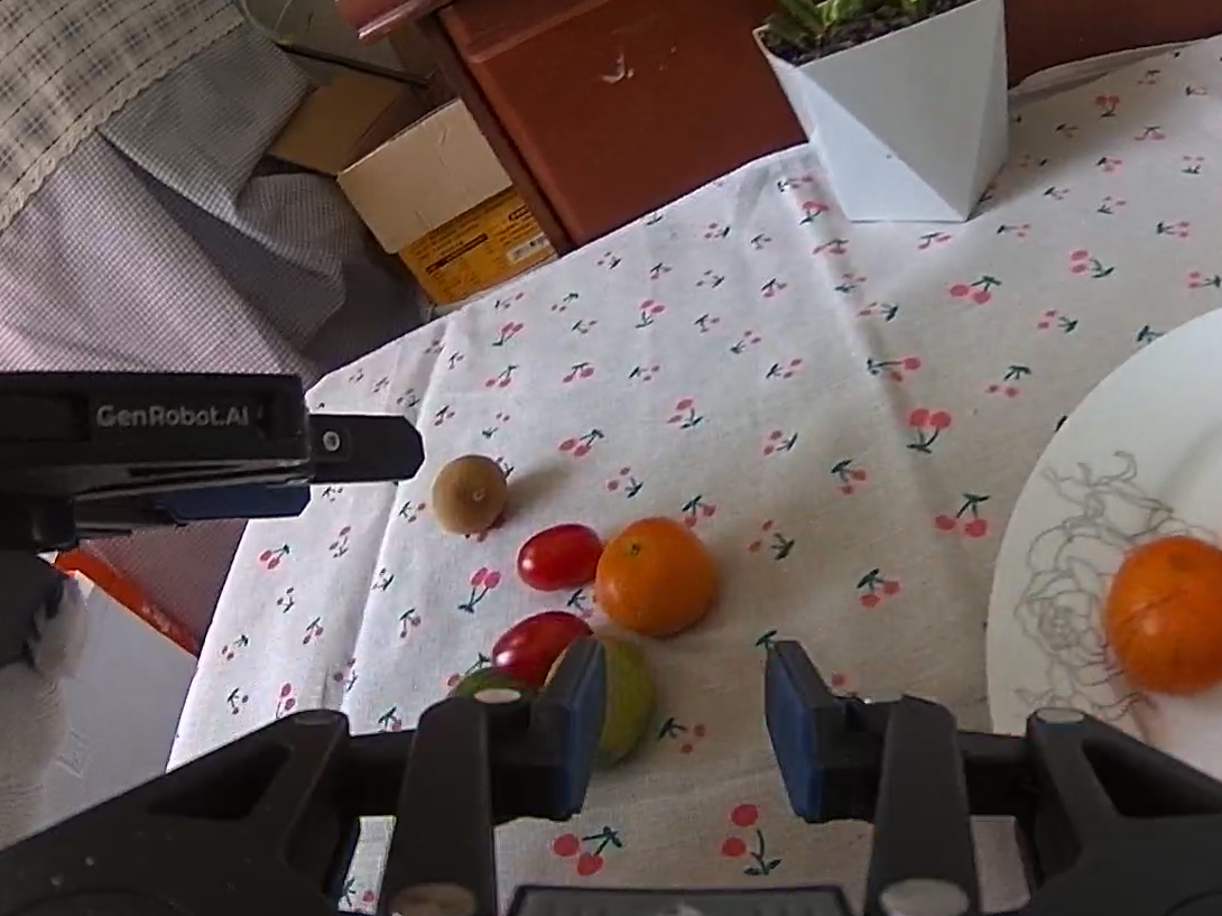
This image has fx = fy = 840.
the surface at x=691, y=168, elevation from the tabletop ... 1.9 centimetres
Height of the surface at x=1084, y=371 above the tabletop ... 0.0 centimetres
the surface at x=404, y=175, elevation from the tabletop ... 4.7 centimetres
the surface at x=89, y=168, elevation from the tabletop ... 18.3 centimetres
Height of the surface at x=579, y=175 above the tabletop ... 3.8 centimetres
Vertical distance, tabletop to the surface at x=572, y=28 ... 10.8 centimetres
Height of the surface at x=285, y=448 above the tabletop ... 10.3 centimetres
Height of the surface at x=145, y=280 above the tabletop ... 10.0 centimetres
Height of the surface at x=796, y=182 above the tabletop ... 0.0 centimetres
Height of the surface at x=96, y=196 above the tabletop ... 16.6 centimetres
